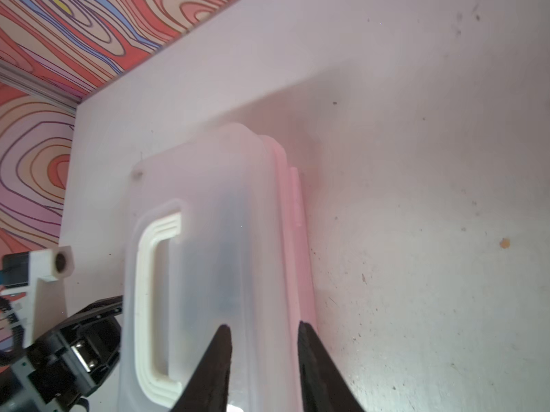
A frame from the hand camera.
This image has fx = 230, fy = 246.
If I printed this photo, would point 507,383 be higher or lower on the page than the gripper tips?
lower
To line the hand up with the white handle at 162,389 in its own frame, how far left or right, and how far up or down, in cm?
7.4 left / 11.1 down
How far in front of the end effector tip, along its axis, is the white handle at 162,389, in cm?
3.7
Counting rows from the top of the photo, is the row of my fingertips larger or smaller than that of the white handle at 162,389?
smaller
